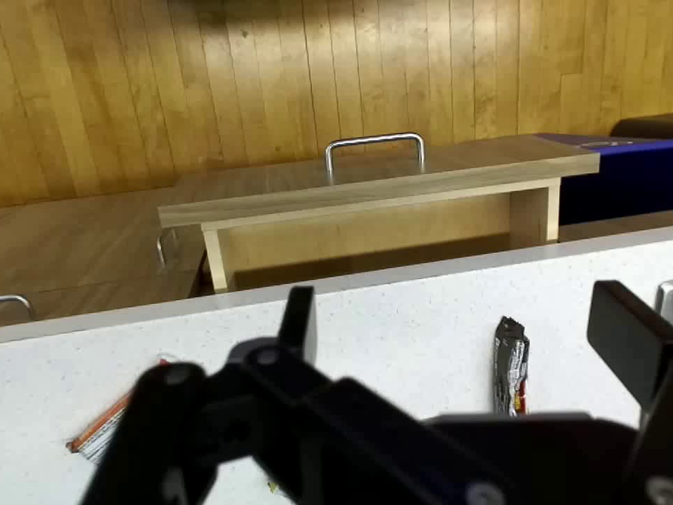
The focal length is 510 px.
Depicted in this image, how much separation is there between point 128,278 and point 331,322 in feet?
1.01

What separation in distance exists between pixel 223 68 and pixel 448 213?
785mm

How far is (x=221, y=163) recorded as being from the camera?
1.25 metres

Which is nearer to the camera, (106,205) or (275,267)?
(275,267)

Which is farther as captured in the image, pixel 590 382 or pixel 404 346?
pixel 590 382

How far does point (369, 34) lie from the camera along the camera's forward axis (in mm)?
1195

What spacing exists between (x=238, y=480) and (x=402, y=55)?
1025 millimetres

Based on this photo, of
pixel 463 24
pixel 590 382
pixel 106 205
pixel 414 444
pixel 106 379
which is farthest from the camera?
pixel 463 24

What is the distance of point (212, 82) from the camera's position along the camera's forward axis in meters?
1.19

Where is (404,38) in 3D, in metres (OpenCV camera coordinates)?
(0.161, -0.508, 1.207)

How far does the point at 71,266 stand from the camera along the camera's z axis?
709mm

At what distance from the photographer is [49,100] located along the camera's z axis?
116.2 cm

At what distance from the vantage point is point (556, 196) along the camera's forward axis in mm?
529

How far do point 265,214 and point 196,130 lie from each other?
2.702 ft

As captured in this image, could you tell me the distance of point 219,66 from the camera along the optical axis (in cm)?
118.0

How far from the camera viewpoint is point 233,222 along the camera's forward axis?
1.599ft

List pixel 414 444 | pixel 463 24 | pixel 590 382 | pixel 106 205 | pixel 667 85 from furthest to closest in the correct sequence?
pixel 667 85 → pixel 463 24 → pixel 106 205 → pixel 590 382 → pixel 414 444

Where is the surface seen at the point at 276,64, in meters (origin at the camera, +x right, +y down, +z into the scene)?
(-0.139, -0.439, 1.194)

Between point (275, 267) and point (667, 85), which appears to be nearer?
point (275, 267)

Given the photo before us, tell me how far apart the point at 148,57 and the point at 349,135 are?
0.49m

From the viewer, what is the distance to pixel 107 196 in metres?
1.15

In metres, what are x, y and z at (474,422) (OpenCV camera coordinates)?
(0.025, 0.031, 0.093)

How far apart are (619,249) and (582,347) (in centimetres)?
10.8
